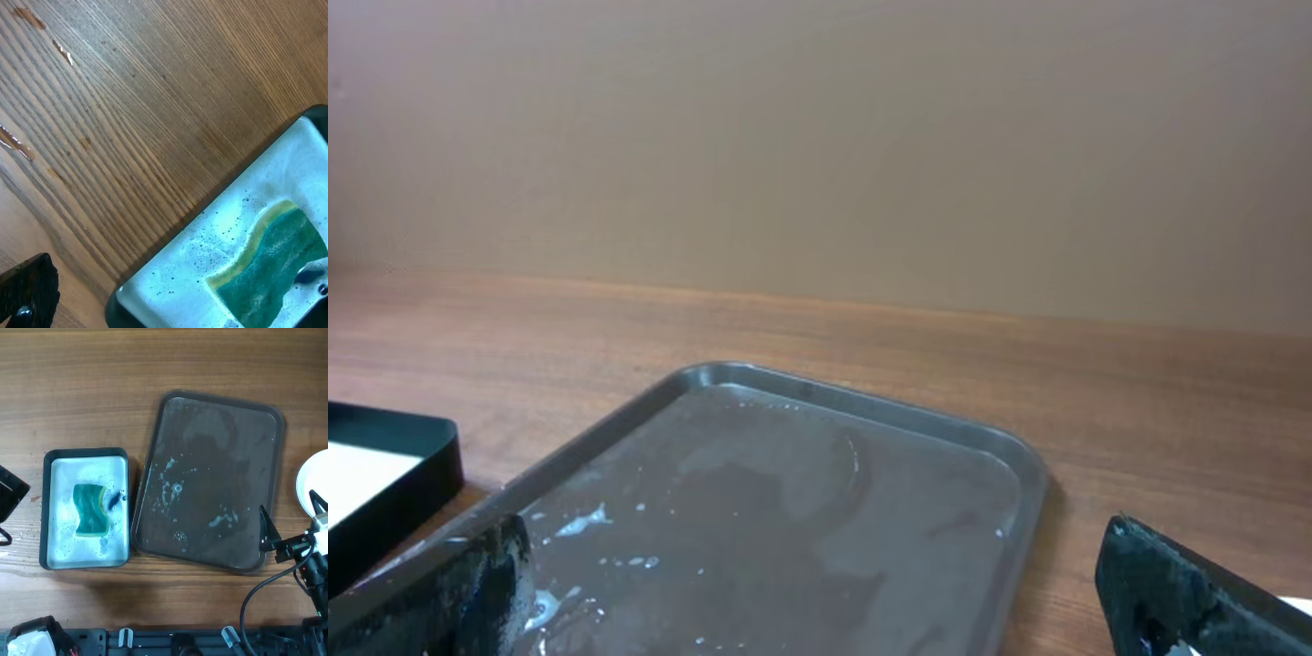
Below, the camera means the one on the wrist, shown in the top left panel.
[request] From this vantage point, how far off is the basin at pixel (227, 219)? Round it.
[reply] From the viewpoint of this photo, the basin at pixel (227, 219) is 11 in away.
